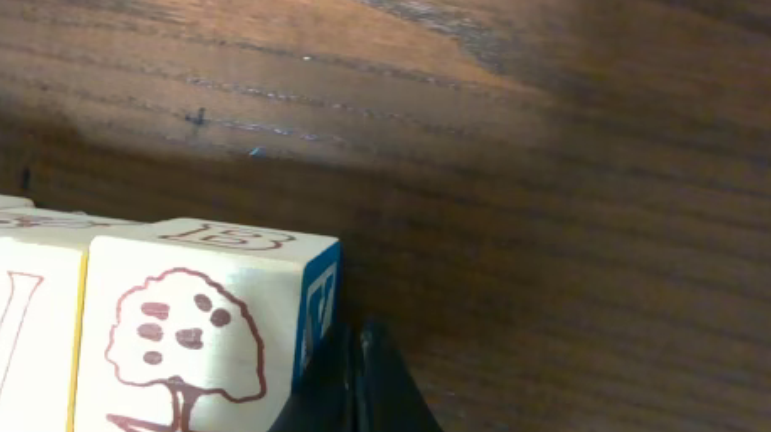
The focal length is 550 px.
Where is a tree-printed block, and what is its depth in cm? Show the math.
Location: (209, 301)
Endpoints: (83, 332), (307, 356)
Span in the image = √((307 − 83)² + (356 − 332)²) = 225 px
Actual span ≈ 3.0 cm
Depth = focal length × actual span ÷ span in the image = 550 × 3.0 ÷ 225 = 7.3 cm
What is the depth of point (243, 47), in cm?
10.2
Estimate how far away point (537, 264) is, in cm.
9.4
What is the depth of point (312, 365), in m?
0.075
